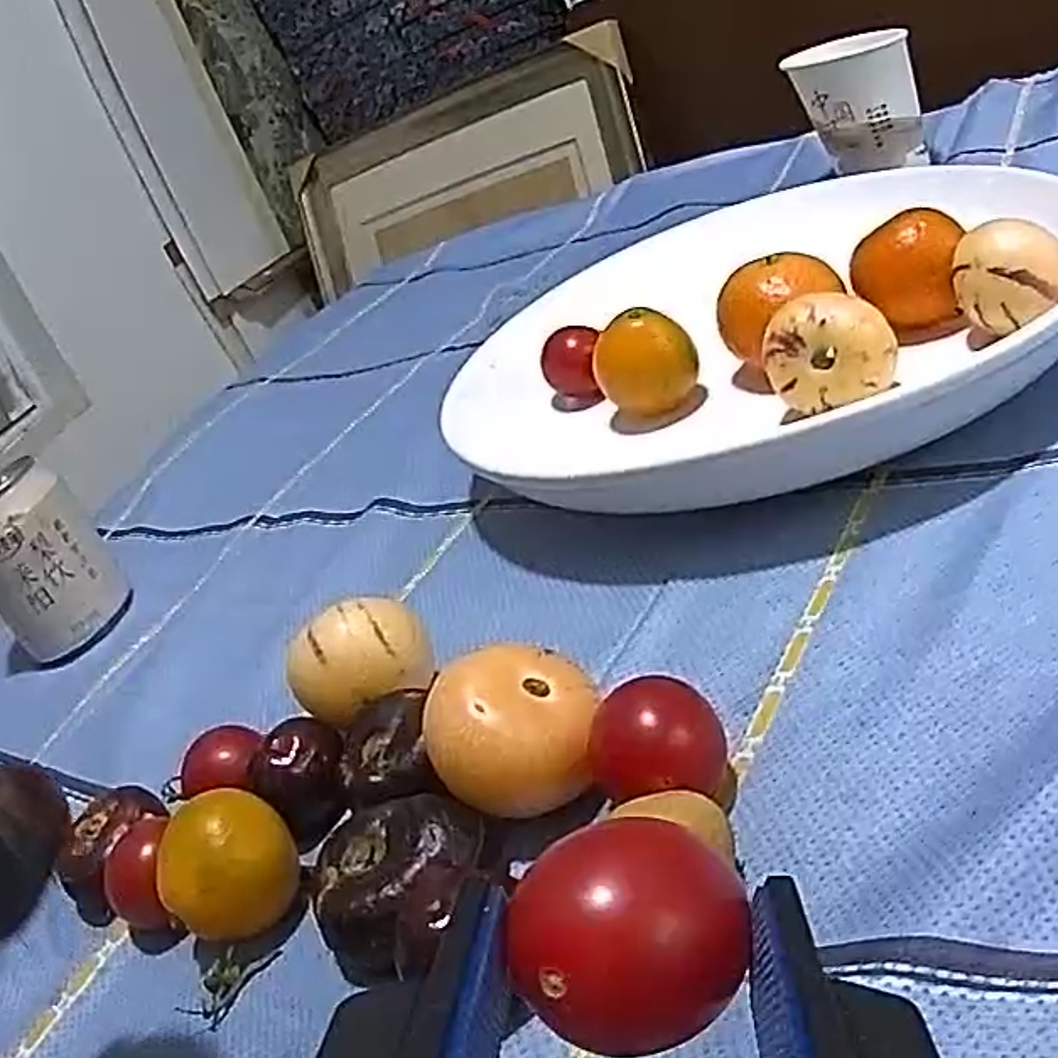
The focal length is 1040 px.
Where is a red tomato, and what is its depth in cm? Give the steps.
Pixel: (628, 939)
Opposite edges: (544, 851), (713, 1020)
Span in the image = √((713 − 544)² + (1020 − 851)²) = 239 px
Real span ≈ 2.7 cm
Depth = focal length × real span / span in the image = 1040 × 2.7 / 239 = 11.7 cm
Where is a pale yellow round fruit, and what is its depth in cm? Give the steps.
Pixel: (367, 648)
Opposite edges: (291, 687), (420, 624)
Span in the image = √((420 − 291)² + (687 − 624)²) = 144 px
Real span ≈ 4.0 cm
Depth = focal length × real span / span in the image = 1040 × 4.0 / 144 = 28.9 cm
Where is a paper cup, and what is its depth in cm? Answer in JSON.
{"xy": [854, 85], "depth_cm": 48.0}
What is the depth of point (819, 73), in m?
0.48
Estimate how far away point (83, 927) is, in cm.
27.7
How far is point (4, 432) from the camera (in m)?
1.35
